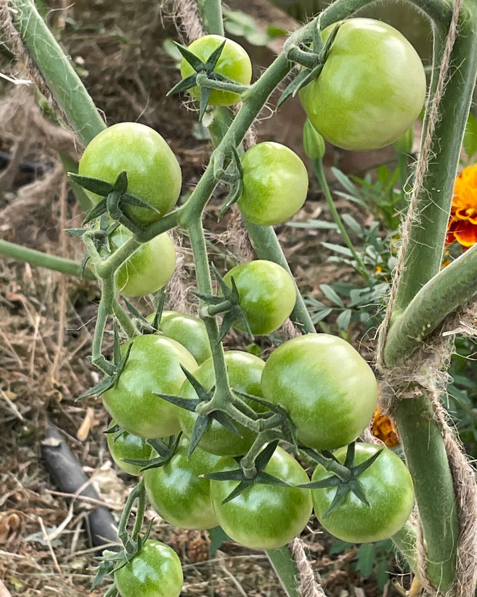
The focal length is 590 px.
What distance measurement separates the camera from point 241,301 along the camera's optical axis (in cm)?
29

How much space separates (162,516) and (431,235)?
25cm

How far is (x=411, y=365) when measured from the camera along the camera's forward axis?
41 cm

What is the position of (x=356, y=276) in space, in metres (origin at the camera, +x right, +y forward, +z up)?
(0.25, 1.24, 0.05)

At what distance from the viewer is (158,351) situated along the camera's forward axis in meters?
0.30

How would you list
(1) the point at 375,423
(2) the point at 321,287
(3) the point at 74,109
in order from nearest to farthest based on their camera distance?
1. (3) the point at 74,109
2. (1) the point at 375,423
3. (2) the point at 321,287

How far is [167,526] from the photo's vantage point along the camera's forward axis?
100 centimetres

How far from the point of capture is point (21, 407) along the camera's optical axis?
3.74 feet

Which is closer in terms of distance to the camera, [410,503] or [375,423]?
[410,503]

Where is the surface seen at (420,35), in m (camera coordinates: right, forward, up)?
(0.37, 1.21, 0.54)

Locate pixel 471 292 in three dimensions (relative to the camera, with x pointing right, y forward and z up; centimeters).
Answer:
(13, 34, 0)

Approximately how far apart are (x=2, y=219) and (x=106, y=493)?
2.17ft

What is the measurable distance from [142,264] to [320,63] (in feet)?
0.54

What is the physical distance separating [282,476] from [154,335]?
3.9 inches

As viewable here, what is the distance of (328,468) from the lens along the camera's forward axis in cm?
27

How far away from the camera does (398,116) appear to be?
0.24m

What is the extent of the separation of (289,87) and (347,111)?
0.03 m

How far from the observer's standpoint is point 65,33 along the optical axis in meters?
1.45

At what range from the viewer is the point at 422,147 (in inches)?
14.3

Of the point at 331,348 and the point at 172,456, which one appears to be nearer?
the point at 331,348

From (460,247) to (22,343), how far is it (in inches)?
33.7

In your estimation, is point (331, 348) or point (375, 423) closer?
point (331, 348)

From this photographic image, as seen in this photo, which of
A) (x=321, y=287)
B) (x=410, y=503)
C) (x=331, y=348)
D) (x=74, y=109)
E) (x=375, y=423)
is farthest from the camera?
(x=321, y=287)
